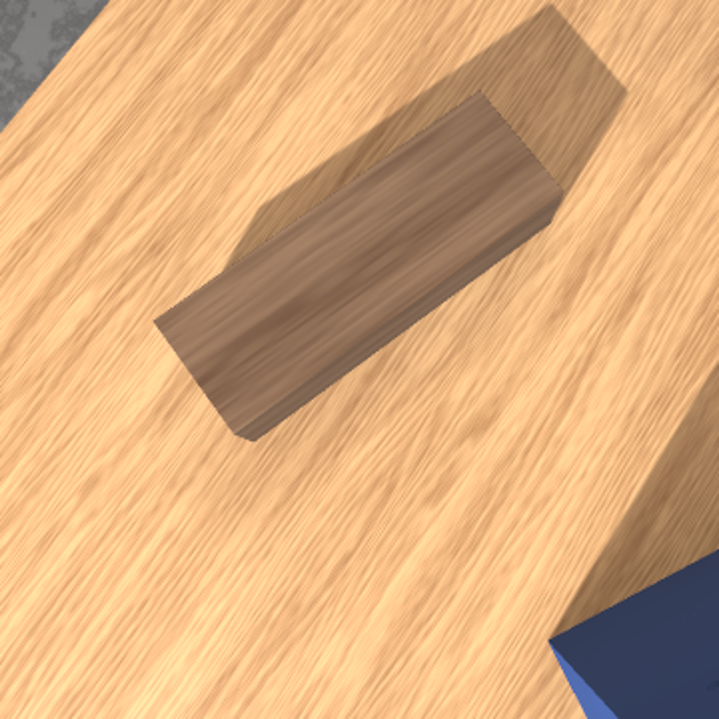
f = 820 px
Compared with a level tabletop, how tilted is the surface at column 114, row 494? 0 degrees
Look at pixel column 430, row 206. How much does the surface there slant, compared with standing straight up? 90 degrees
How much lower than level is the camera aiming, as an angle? 79 degrees
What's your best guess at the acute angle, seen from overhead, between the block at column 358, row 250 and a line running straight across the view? 36 degrees
